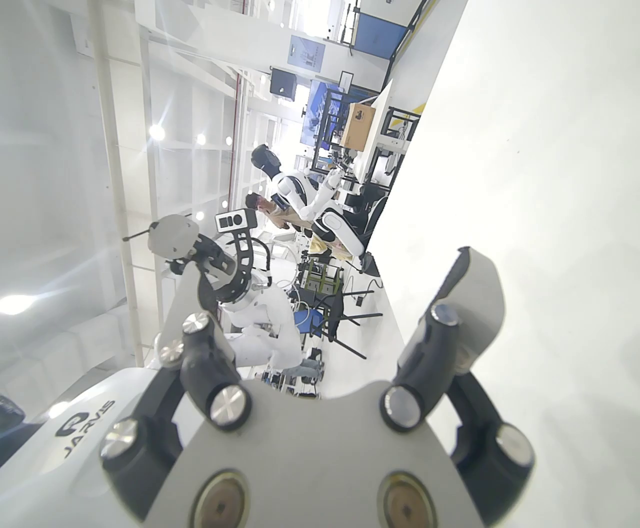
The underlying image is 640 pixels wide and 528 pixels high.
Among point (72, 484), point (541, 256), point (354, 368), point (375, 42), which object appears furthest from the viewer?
point (375, 42)

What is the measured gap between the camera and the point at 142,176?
11.829 ft

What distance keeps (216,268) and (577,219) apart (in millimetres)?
360

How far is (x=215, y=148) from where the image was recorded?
5.056 meters

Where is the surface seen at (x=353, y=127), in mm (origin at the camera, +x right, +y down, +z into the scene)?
(209, -903, 1605)

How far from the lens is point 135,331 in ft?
14.049

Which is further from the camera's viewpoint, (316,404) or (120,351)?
(120,351)

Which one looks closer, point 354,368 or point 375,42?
point 354,368

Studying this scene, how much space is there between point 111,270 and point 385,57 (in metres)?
6.311

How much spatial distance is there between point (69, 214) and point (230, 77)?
159.96 inches

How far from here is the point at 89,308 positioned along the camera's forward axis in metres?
3.687

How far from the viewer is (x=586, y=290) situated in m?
0.144

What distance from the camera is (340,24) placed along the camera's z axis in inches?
165.69

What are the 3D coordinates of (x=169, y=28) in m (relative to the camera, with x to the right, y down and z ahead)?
(-2.398, -3.480, 3.406)

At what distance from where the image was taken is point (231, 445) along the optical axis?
0.174 ft

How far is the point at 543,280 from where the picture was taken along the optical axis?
6.76 inches

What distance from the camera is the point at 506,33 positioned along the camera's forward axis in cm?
29.3

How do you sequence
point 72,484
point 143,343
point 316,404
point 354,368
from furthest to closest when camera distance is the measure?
point 143,343, point 354,368, point 72,484, point 316,404

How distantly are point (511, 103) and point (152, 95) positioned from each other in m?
5.182

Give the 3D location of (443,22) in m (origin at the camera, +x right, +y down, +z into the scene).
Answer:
(1.205, -2.356, 2.280)

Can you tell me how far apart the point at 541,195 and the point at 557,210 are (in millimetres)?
23

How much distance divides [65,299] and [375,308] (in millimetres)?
4583

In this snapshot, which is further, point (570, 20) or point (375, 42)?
point (375, 42)
